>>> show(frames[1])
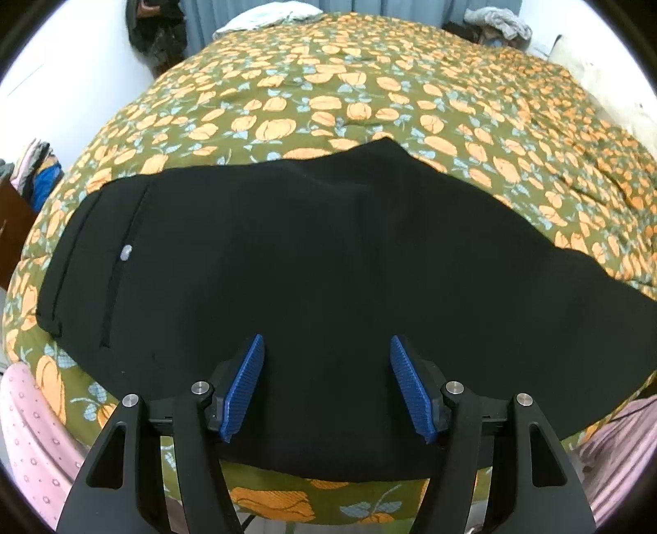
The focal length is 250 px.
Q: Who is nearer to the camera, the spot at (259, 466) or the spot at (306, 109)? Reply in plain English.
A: Going with the spot at (259, 466).
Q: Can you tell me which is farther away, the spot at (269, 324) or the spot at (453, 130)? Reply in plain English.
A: The spot at (453, 130) lies farther out.
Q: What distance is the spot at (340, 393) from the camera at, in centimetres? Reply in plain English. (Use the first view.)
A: About 11.5cm.
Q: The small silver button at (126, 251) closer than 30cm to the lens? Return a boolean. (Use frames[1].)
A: true
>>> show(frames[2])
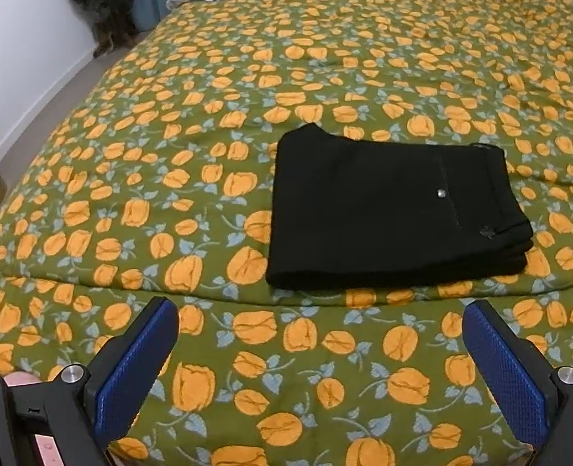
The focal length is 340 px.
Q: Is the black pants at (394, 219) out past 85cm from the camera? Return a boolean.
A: false
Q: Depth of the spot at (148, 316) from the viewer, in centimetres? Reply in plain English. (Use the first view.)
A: The spot at (148, 316) sits about 12.0cm away.
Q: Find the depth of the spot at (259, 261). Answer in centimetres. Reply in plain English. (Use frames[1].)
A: Depth: 14.2cm.
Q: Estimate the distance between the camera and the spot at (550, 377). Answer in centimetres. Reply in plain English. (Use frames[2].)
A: 6.0cm, roughly.
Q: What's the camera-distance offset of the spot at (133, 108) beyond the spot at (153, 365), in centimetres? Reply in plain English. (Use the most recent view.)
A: Close to 53.3cm.
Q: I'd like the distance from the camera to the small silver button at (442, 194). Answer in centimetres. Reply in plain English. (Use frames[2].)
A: 38.2cm, roughly.
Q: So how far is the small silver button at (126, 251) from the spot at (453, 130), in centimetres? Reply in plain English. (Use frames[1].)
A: 39.5cm or so.
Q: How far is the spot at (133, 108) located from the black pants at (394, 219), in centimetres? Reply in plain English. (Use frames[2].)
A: Estimated: 56.7cm.
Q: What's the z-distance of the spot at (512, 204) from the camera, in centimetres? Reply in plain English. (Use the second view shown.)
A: Somewhere near 35.6cm.
